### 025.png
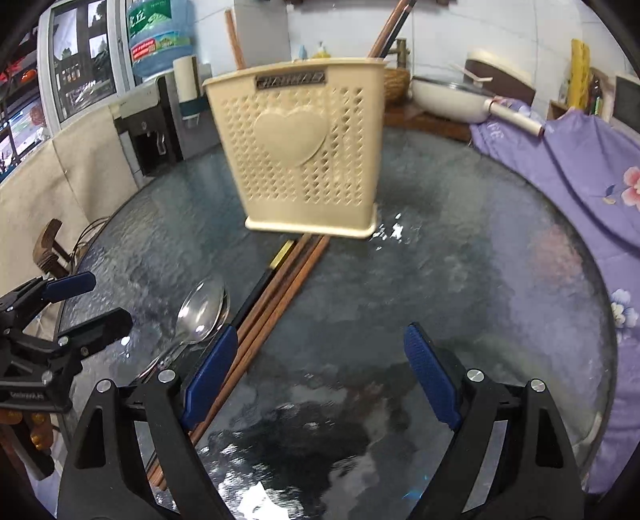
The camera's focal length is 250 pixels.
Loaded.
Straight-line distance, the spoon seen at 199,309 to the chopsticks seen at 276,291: 6 centimetres.
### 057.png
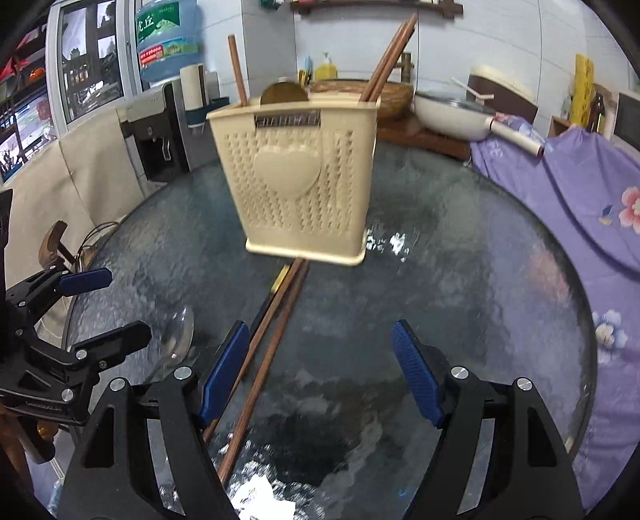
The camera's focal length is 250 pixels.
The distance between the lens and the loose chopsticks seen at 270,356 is 18 centimetres.
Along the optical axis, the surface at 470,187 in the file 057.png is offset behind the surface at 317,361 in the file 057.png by 21 centimetres.
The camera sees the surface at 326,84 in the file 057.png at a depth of 65 centimetres.
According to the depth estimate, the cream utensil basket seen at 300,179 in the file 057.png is 19 centimetres from the camera.
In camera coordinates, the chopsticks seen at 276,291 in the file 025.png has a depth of 19 centimetres.
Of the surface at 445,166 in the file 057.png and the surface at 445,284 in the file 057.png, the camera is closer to the surface at 445,284 in the file 057.png.
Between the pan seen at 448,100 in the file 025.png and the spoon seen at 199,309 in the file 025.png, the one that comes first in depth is the spoon.
